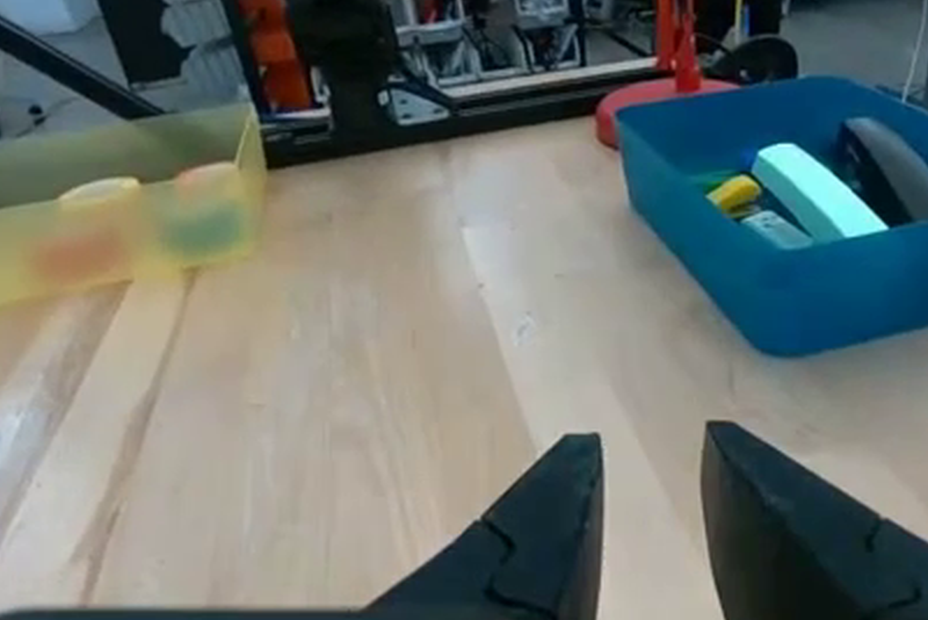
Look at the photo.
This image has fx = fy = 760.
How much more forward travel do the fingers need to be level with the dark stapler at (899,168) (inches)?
Approx. 14.3 inches.

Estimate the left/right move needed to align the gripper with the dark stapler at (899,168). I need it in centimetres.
Right by 18.5 centimetres.

